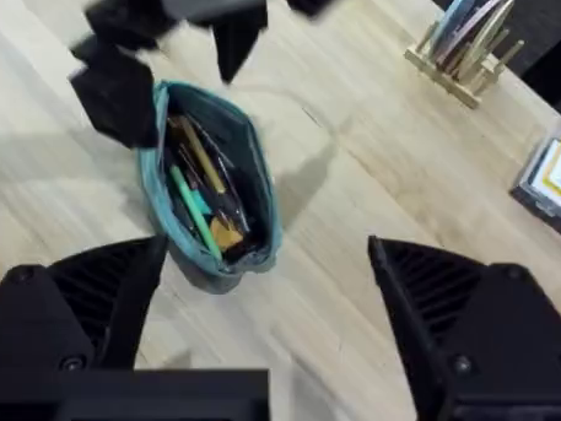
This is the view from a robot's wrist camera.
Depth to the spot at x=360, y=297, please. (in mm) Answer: 509 mm.
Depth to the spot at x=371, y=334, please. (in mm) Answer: 496 mm.
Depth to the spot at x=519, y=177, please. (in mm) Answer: 621 mm.
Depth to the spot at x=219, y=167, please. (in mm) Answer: 482 mm.
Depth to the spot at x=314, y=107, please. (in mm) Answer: 587 mm.
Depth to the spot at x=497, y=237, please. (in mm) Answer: 578 mm.
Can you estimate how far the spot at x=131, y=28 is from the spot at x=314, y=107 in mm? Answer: 339 mm.
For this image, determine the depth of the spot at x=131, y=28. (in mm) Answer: 278 mm.
